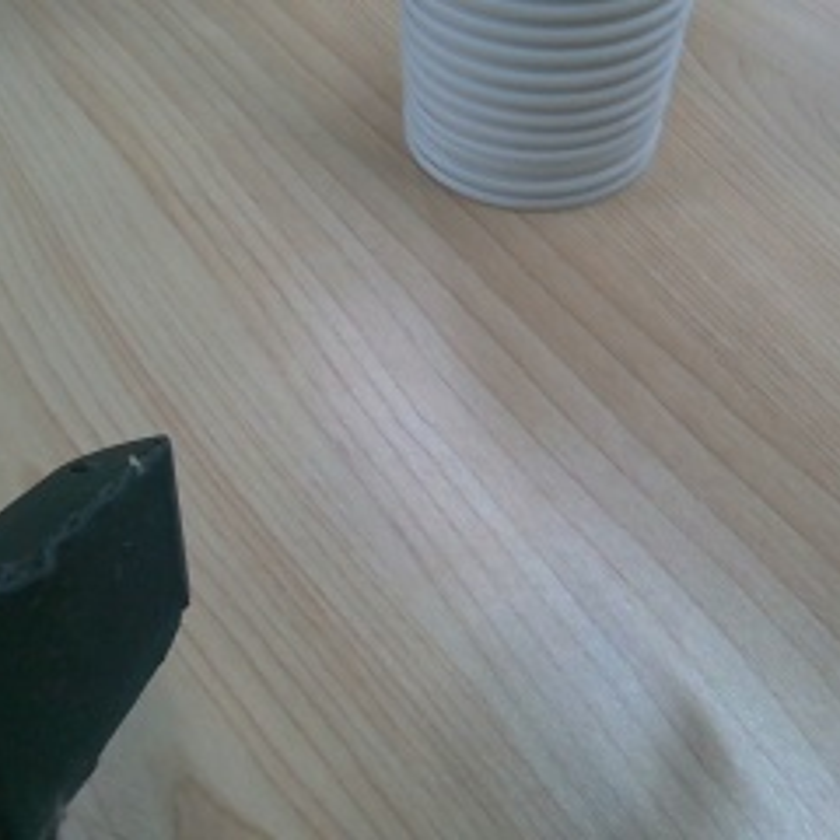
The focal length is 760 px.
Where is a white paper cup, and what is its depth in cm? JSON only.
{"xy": [537, 75], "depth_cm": 16.9}
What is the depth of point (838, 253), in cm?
19.5
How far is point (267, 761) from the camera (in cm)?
13.1
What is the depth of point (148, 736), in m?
0.132
